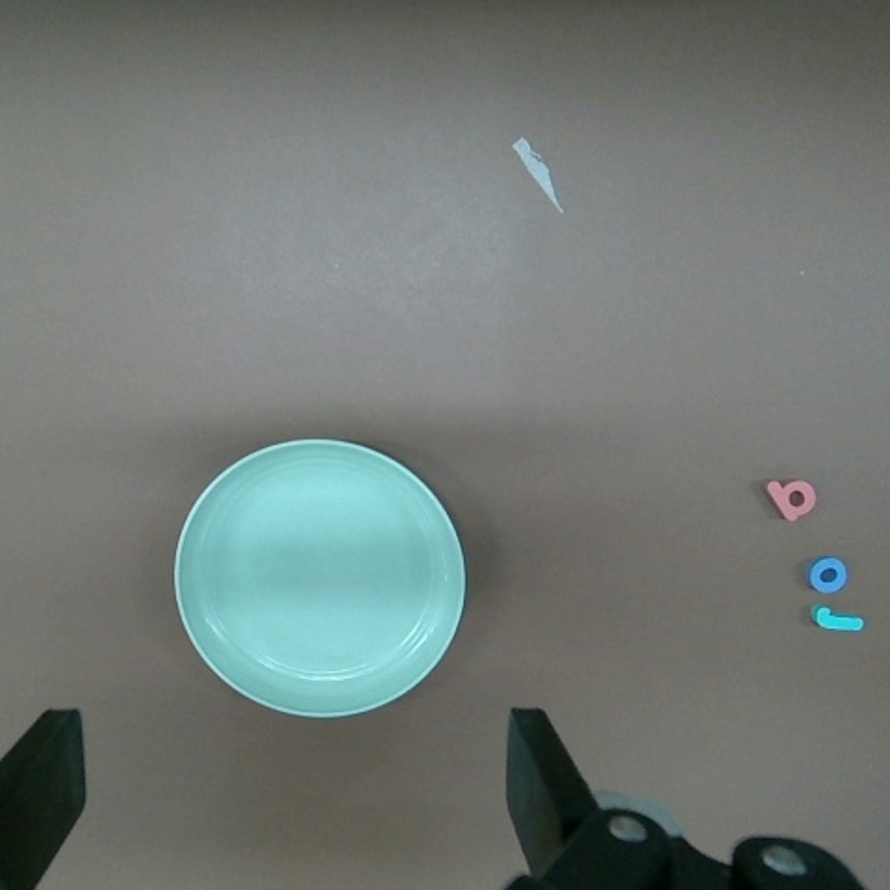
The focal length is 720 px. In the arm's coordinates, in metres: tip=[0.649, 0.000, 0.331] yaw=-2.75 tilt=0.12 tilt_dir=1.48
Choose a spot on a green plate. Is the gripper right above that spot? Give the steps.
Green plate: pixel (319, 555)
Where the gripper would land: (355, 450)
Offset right in the image ≈ -0.027 m
Offset up in the image ≈ -0.078 m
Image right, in the arm's axes = (cos(yaw), sin(yaw)) = (cos(-2.75), sin(-2.75)) = (-0.924, -0.382)
Image up, in the arm's axes = (-sin(yaw), cos(yaw)) = (0.382, -0.924)
Move = offset right × image right + offset up × image up = -0.027 × (-0.924, -0.382) + (-0.078) × (0.382, -0.924) = (-0.005, 0.082) m
Goal = tip + move = (0.649, 0.000) + (-0.005, 0.082) = (0.644, 0.082) m
Length of the move = √((-0.005)² + 0.082²) = 0.082 m
Lined up (within 0.02 m)? 0.082 ≥ 0.02, so no
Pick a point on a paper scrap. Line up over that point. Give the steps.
Paper scrap: pixel (529, 156)
Where the gripper would land: (355, 450)
Offset right in the image ≈ 0.115 m
Offset up in the image ≈ 0.189 m
Image right, in the arm's axes = (cos(yaw), sin(yaw)) = (cos(-2.75), sin(-2.75)) = (-0.924, -0.382)
Image up, in the arm's axes = (-sin(yaw), cos(yaw)) = (0.382, -0.924)
Move = offset right × image right + offset up × image up = 0.115 × (-0.924, -0.382) + 0.189 × (0.382, -0.924) = (-0.034, -0.219) m
Goal = tip + move = (0.649, 0.000) + (-0.034, -0.219) = (0.615, -0.219) m
Length of the move = √((-0.034)² + (-0.219)²) = 0.222 m
Lined up before the move (within 0.02 m)? 0.222 ≥ 0.02, so no
